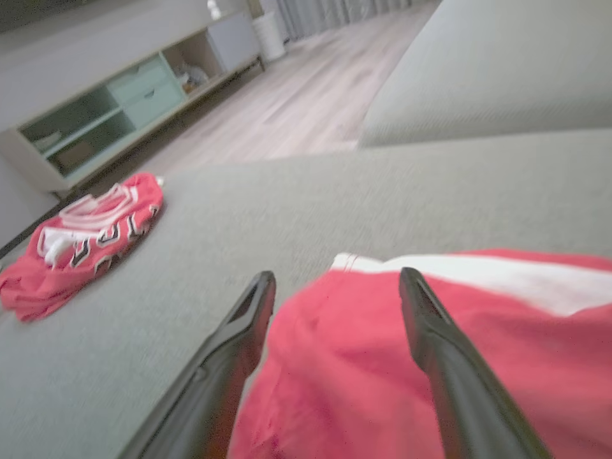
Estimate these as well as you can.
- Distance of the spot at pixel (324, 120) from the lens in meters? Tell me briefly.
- The spot at pixel (324, 120) sits 1.60 m from the camera.
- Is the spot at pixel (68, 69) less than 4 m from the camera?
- Yes
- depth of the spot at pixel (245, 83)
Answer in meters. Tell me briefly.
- Looking through the camera, the spot at pixel (245, 83) is about 2.94 m away.
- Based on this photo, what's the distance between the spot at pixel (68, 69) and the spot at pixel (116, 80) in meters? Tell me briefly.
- Straight-line distance, the spot at pixel (68, 69) to the spot at pixel (116, 80): 0.38 m.
